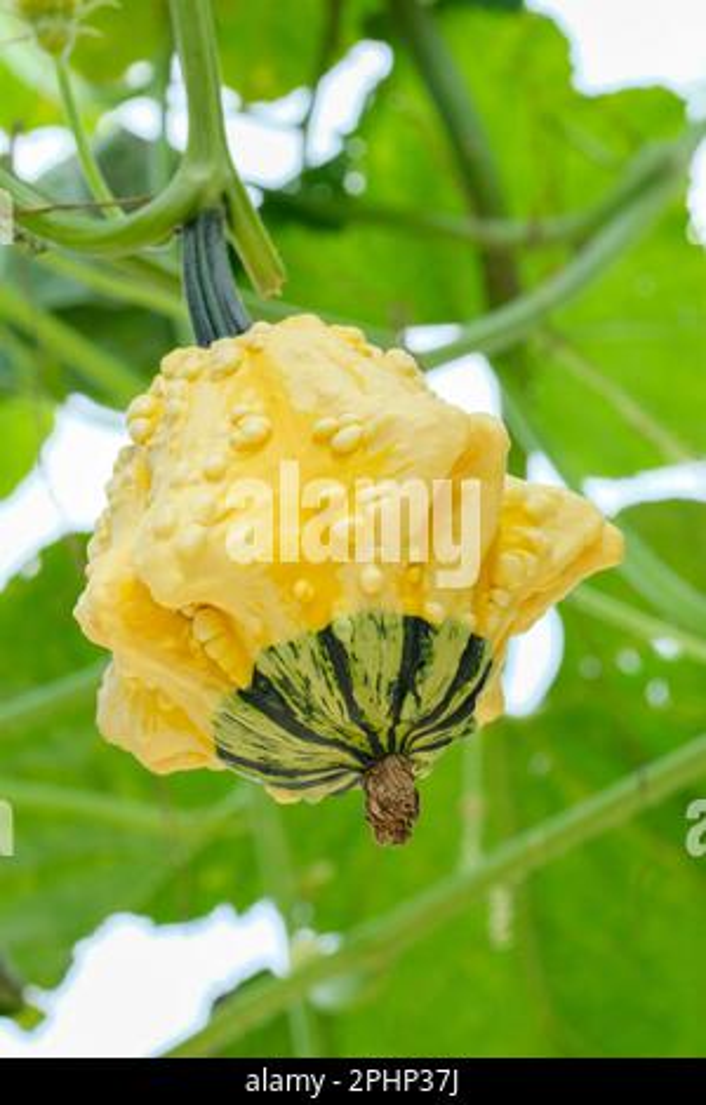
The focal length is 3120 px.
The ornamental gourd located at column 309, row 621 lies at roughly 62 centimeters from the camera.
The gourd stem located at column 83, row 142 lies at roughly 71 centimeters from the camera.
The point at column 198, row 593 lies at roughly 61 centimeters from the camera.
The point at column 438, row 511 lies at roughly 62 centimeters from the camera.
